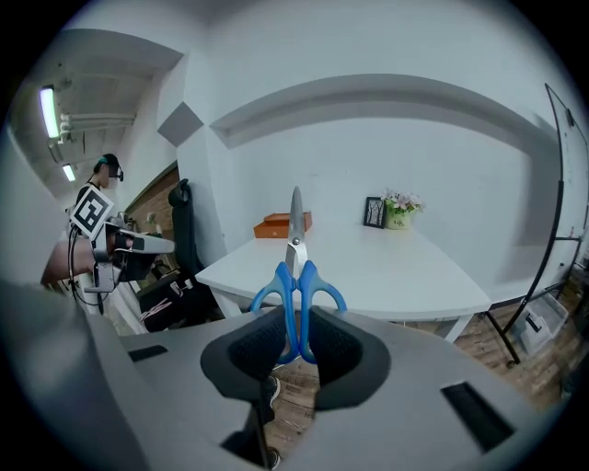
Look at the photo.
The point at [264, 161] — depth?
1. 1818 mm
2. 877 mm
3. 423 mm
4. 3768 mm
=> 2
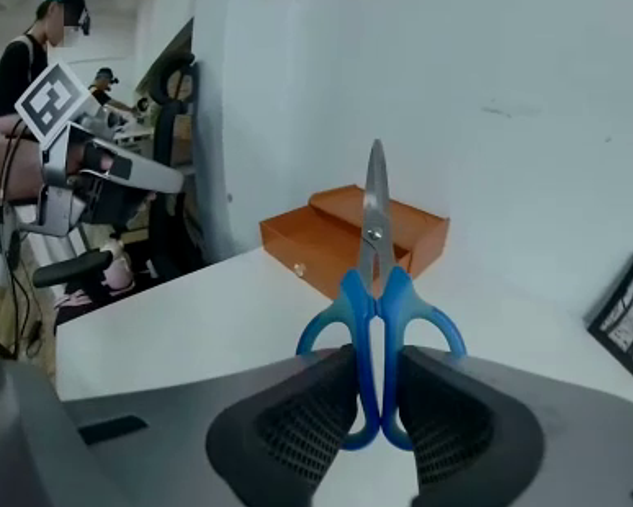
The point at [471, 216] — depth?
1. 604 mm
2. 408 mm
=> 2
